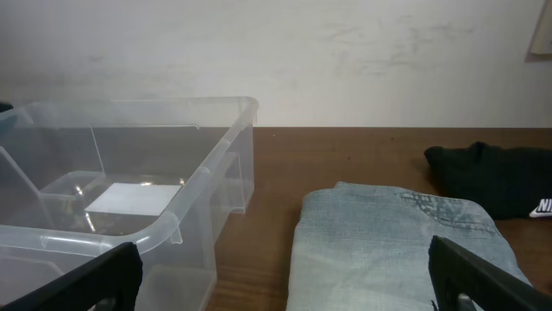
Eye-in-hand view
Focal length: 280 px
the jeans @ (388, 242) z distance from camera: 26.0 centimeters
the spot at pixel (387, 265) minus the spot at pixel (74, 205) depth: -17.9 centimeters
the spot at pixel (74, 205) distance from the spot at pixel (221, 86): 35.5 centimeters
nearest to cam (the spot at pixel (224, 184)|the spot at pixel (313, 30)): The spot at pixel (224, 184)
